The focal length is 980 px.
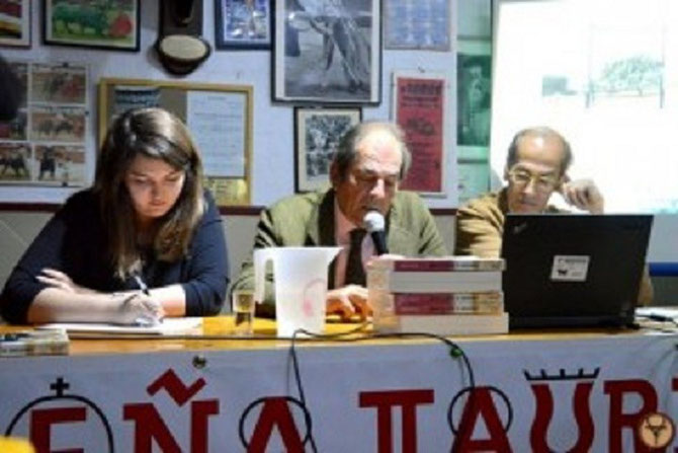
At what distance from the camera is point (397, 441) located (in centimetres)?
156

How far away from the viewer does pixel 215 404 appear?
1470 mm

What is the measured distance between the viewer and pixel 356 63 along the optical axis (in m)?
3.10

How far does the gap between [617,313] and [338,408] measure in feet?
2.10

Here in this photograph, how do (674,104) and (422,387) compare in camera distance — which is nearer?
(422,387)

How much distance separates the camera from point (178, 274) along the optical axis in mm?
2314

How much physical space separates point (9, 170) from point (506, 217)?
1.65 metres

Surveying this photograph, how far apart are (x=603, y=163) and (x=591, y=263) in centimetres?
157

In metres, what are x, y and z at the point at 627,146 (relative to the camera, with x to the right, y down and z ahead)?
(0.97, -0.27, 3.27)

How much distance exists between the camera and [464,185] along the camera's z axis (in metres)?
3.20

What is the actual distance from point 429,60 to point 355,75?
264 millimetres

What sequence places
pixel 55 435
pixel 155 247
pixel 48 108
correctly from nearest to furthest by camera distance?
1. pixel 55 435
2. pixel 155 247
3. pixel 48 108

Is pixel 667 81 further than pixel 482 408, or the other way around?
pixel 667 81

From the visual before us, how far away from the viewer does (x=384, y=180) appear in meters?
2.46

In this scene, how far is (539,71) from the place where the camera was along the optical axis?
329 centimetres

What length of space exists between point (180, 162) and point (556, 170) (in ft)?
3.41

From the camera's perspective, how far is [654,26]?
328cm

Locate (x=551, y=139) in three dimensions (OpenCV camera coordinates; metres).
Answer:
(0.58, -0.24, 2.68)

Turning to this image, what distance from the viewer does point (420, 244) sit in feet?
8.68

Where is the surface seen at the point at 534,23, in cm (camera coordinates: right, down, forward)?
(66, -68, 329)

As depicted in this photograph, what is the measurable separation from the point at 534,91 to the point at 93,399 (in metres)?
2.25

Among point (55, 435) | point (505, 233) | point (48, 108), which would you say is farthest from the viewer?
point (48, 108)

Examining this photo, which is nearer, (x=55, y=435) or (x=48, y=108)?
(x=55, y=435)
